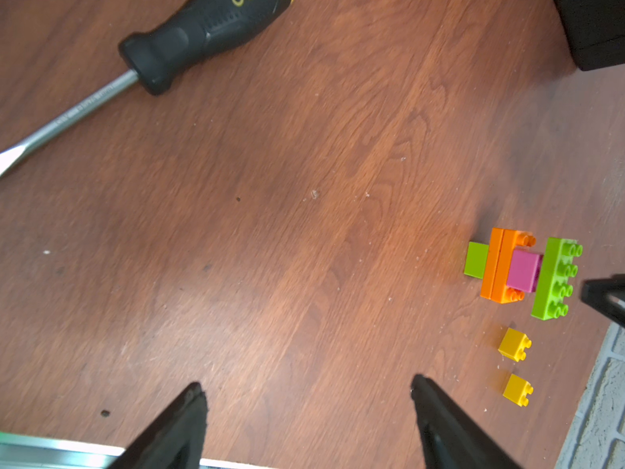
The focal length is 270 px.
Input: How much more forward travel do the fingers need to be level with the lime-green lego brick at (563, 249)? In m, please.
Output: I'd say 0.142 metres.
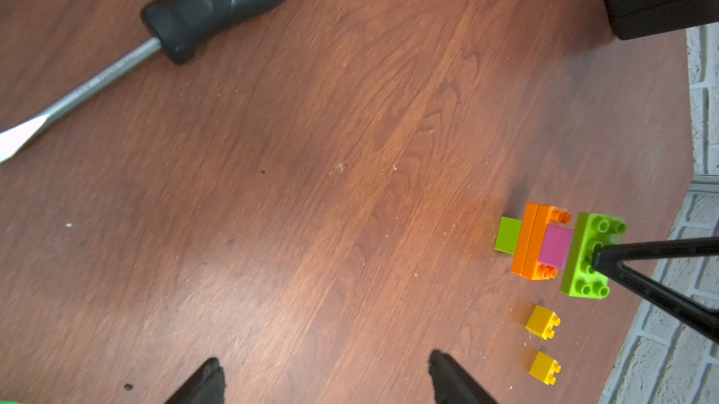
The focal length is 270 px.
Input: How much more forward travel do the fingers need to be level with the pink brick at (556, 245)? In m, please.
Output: I'd say 0.136 metres.
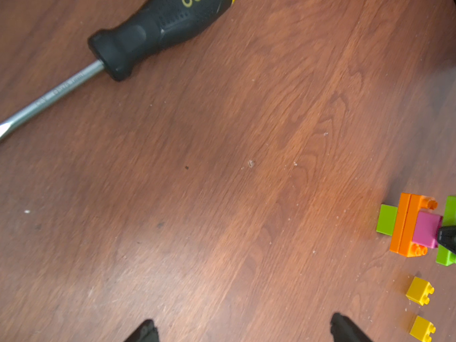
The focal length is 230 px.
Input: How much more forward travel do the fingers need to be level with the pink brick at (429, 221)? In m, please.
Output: I'd say 0.142 metres.
